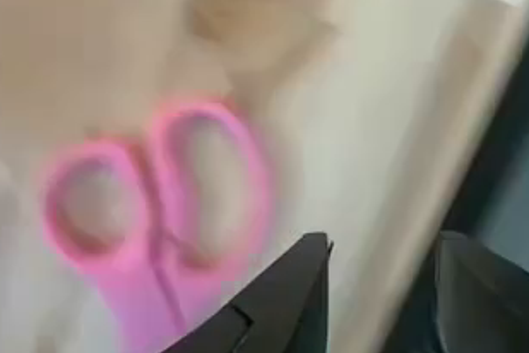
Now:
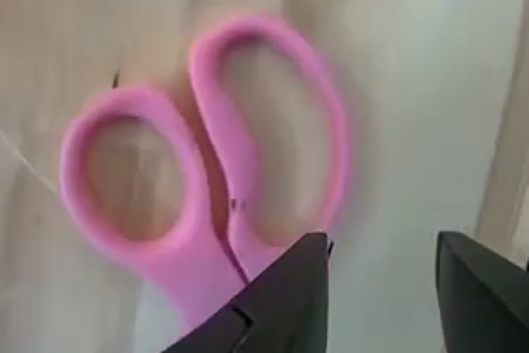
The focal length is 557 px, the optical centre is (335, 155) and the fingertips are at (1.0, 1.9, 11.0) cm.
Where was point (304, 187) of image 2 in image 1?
[226, 229]
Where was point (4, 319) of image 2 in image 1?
out of view
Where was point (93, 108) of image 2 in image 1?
[71, 154]
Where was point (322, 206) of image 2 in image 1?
[240, 245]
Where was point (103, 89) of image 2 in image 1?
[81, 140]
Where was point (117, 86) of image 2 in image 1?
[92, 139]
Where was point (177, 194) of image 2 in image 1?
[127, 226]
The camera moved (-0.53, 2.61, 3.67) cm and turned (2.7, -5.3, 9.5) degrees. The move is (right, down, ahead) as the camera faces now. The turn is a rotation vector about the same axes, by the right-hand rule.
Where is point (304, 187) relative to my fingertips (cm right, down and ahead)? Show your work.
Match in image 1: (226, 229)
Lens distortion: small
Corrected for the turn = (226, 229) rotated by (-2.7, 5.3, -9.5) degrees = (294, 267)
Shift in y = 267 - 187 = 80 px
Pixels from centre = 267 - 155 = 112 px
Depth = (focal length × move down - pixels from centre × move ahead) / shift = (557 × 2.61 - 112 × 3.67) / 80 = (1453.77 - 411.04) / 80 = 1042.73 / 80 = 13.0 cm
Right of the camera = (x - centre x) × depth / focal length = (304 - 335) × 13.0 / 557 = -0.7 cm
Down from the camera = (y - centre y) × depth / focal length = (187 - 155) × 13.0 / 557 = 0.7 cm
From the fingertips = (right, down, depth) - fingertips = (-0.7, 0.7, 13.0) - (1.0, 1.9, 11.0) = (-1.7, -1.2, 2.0) cm
Between the fingers? no
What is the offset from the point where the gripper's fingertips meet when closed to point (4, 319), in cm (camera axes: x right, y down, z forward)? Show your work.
Match in image 1: out of view, so can't triangulate
Depth ≈ 11.8 cm
Right of the camera = (x - centre x) × depth / focal length = (4 - 335) × 11.8 / 557 = -7.0 cm
Down from the camera = (y - centre y) × depth / focal length = (319 - 155) × 11.8 / 557 = 3.5 cm
From the fingertips = (right, down, depth) - fingertips = (-7.0, 3.5, 11.8) - (1.0, 1.9, 11.0) = (-8.0, 1.6, 0.8) cm
Between the fingers? no
